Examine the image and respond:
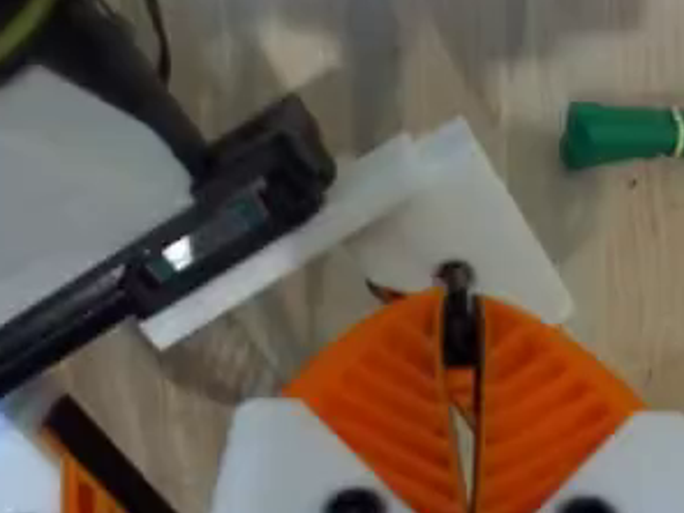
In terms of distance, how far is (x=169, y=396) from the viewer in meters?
0.418

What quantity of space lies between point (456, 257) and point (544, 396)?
6.8cm

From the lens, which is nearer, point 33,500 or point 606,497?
point 606,497

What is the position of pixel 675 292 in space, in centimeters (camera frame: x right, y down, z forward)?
(16.0, 1.7, 38.8)

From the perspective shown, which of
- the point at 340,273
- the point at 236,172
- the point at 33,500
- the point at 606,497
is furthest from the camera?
the point at 340,273

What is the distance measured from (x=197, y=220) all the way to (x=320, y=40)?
0.200 metres

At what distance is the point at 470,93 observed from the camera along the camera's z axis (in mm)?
368

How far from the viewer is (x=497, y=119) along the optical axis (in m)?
0.371

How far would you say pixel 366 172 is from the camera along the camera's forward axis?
0.654 ft

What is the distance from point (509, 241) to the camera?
202 millimetres

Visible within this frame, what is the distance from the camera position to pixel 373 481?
0.406ft

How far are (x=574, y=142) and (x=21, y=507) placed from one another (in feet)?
0.820

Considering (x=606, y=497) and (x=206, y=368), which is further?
(x=206, y=368)

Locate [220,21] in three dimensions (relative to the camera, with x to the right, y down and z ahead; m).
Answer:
(-0.049, -0.097, 0.367)

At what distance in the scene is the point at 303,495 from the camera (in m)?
0.123

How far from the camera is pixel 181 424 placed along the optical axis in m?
0.422

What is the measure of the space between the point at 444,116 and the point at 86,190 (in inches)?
9.35

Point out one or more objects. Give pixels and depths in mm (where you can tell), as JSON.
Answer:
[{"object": "vegetable", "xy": [680, 137], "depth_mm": 342}, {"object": "thin dark pin", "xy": [454, 310]}]
